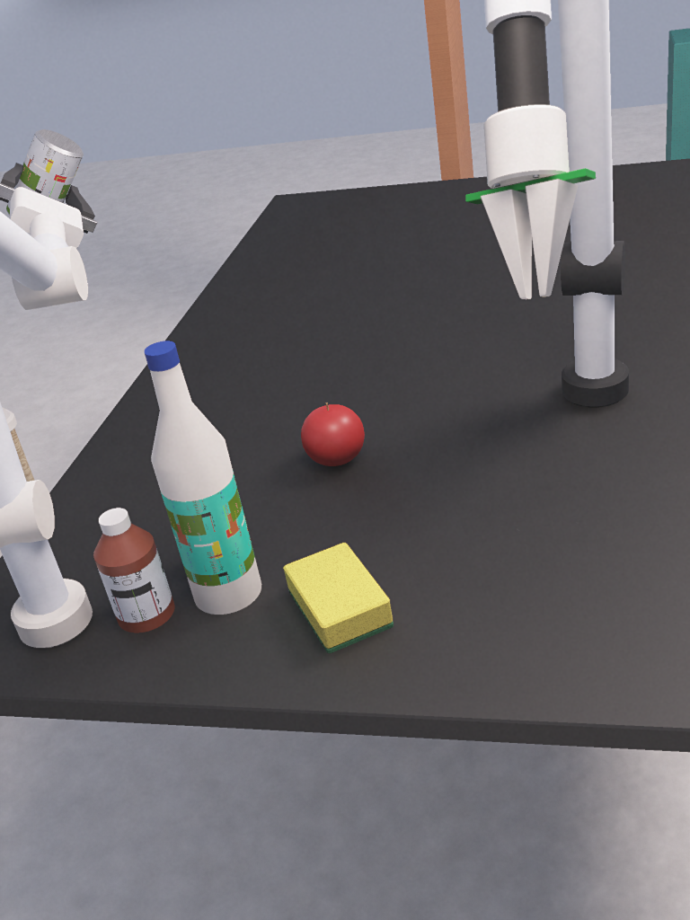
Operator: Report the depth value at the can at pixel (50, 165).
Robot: 128.4 cm
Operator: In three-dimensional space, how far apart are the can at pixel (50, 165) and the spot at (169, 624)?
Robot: 64.5 cm
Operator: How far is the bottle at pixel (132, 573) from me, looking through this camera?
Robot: 100.0 cm
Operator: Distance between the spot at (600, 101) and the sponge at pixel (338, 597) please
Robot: 60.2 cm
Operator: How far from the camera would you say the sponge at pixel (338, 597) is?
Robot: 98.3 cm
